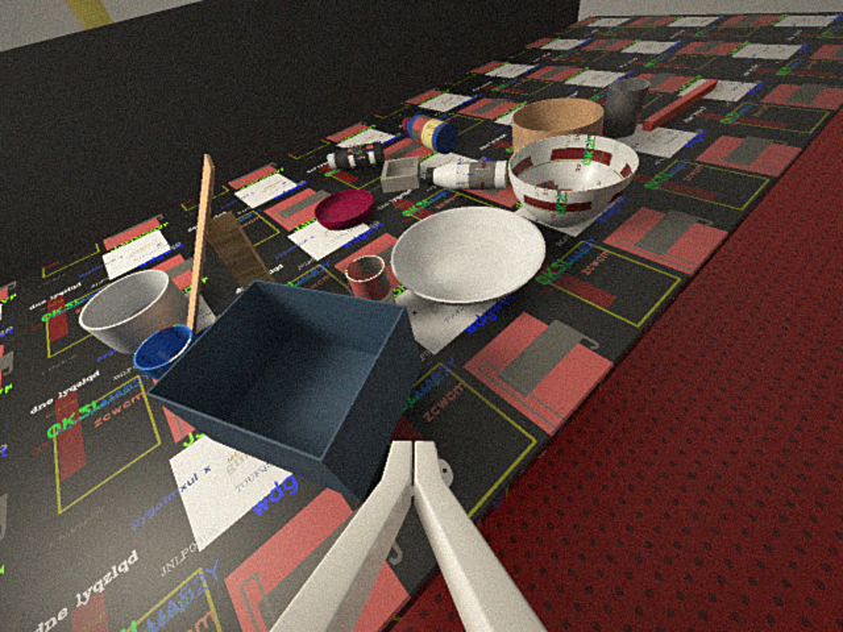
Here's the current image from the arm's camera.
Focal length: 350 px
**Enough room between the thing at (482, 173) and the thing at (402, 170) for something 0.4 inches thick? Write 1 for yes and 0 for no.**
1

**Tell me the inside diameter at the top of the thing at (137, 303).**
4.1 inches

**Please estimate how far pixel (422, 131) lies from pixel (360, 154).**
5.2 inches

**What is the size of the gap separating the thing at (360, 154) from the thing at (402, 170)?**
0.8 inches

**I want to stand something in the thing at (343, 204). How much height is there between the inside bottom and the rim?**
0.6 inches

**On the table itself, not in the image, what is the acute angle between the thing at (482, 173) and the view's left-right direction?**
16 deg

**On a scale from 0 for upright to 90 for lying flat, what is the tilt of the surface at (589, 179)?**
37 deg

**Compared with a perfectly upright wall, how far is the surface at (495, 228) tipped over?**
47 deg

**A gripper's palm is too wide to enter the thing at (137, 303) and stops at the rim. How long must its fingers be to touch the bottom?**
1.9 inches

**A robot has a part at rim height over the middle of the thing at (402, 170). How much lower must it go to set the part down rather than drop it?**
0.6 inches

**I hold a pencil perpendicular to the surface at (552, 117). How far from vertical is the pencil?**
85 deg

